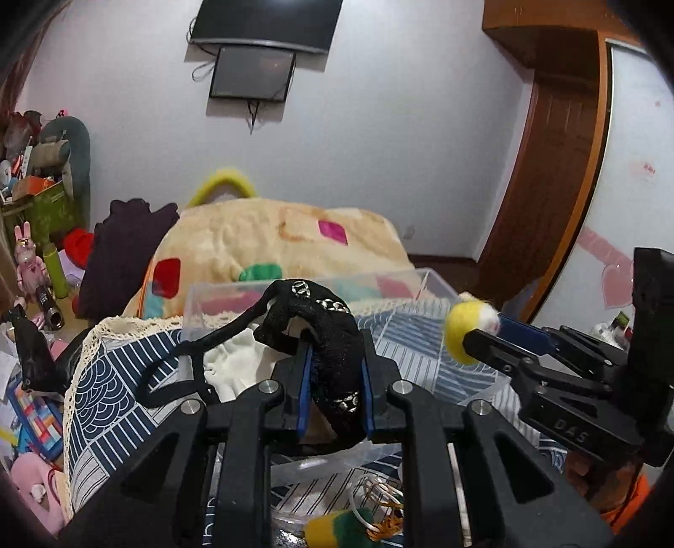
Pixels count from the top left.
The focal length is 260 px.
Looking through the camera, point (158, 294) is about 45cm away.
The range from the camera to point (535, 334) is 14cm.
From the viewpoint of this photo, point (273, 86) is 100cm away.
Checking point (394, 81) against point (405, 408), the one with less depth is point (405, 408).
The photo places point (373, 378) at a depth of 9cm.
